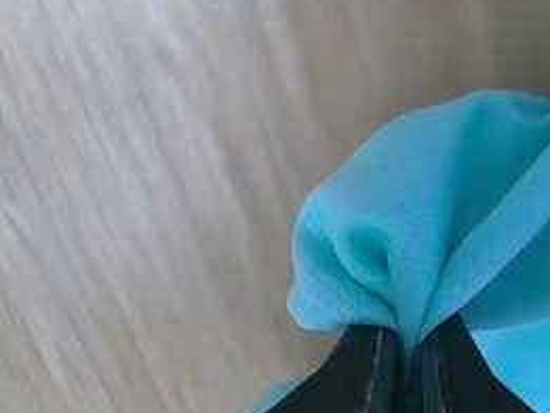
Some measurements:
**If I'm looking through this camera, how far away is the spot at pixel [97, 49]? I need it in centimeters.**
17.8 cm

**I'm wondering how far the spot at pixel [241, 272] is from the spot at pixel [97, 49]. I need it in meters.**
0.058 m

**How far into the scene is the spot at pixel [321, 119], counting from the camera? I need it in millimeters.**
179 mm

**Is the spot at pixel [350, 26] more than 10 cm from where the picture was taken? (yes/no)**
yes

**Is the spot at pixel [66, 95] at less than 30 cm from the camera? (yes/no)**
yes

